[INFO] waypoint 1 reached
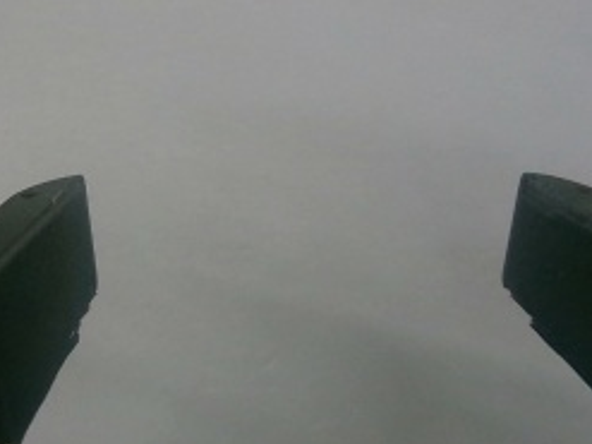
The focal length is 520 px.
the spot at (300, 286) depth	14.2 cm.
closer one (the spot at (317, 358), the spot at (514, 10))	The spot at (317, 358).
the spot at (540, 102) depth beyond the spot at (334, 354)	4.5 cm.
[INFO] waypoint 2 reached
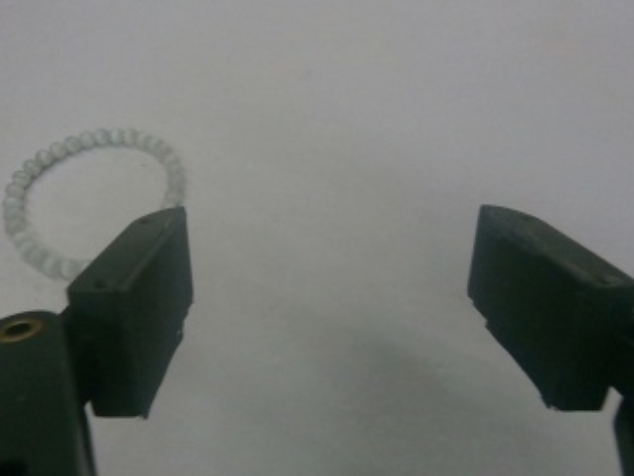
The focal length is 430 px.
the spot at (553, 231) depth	8.8 cm.
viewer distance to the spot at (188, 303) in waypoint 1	13.9 cm.
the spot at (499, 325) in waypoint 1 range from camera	13.8 cm.
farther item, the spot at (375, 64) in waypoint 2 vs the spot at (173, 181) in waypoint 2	The spot at (375, 64) in waypoint 2.
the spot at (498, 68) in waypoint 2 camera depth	20.1 cm.
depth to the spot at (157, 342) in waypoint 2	7.8 cm.
